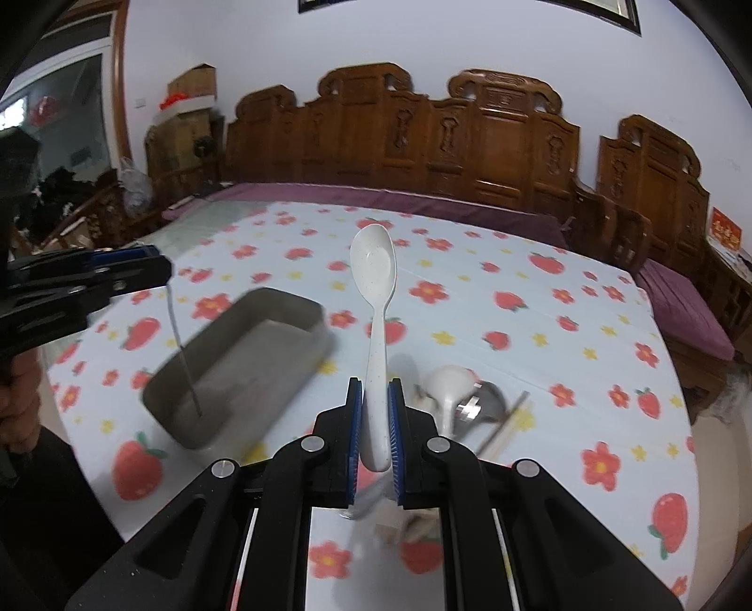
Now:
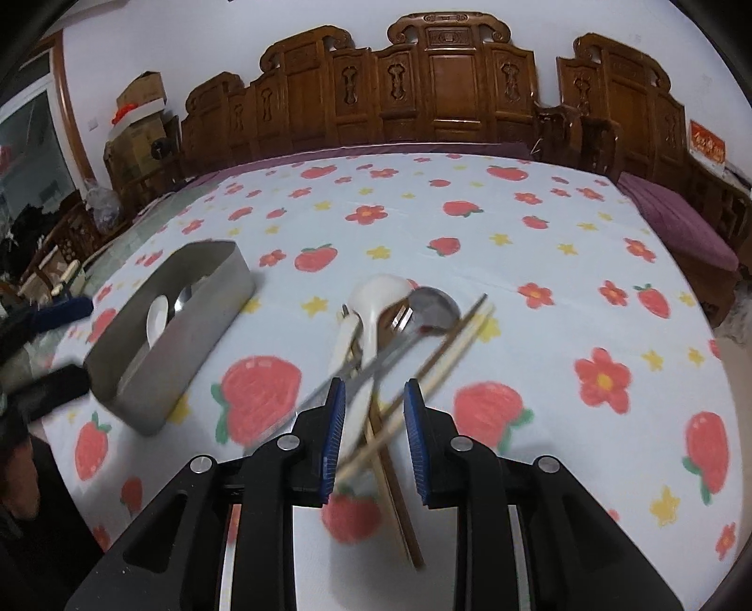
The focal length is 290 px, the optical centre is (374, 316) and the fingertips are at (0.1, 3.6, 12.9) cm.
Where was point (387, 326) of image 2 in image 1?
[458, 413]
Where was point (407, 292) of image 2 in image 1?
[473, 386]
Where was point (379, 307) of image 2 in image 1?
[454, 397]
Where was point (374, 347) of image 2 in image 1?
[450, 431]
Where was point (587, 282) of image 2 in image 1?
[601, 386]
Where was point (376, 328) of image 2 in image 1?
[451, 415]
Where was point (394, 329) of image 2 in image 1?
[462, 416]
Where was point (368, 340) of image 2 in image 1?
[445, 423]
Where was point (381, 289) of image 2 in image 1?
[455, 381]
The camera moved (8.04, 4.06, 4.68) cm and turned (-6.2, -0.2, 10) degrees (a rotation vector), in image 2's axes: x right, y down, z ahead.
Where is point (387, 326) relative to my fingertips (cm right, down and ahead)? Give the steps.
In image 1: (458, 413)
Lens distortion: too large to triangulate
Depth ≈ 20.8 cm
Right of the camera = (x - centre x) · depth / focal length = (387 - 374) · 20.8 / 290 = 0.9 cm
Down from the camera = (y - centre y) · depth / focal length = (326 - 316) · 20.8 / 290 = 0.7 cm
From the fingertips = (right, down, depth) - fingertips = (0.9, 0.7, 20.8) - (0.1, 3.6, 12.9) = (0.8, -2.9, 7.9) cm
Between the fingers? no
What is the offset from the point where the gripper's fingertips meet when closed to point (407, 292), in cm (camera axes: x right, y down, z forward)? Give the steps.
In image 1: (473, 386)
Lens distortion: too large to triangulate
Depth ≈ 22.2 cm
Right of the camera = (x - centre x) · depth / focal length = (407 - 374) · 22.2 / 290 = 2.5 cm
Down from the camera = (y - centre y) · depth / focal length = (292 - 316) · 22.2 / 290 = -1.8 cm
From the fingertips = (right, down, depth) - fingertips = (2.5, -1.8, 22.2) - (0.1, 3.6, 12.9) = (2.4, -5.4, 9.3) cm
Between the fingers? no
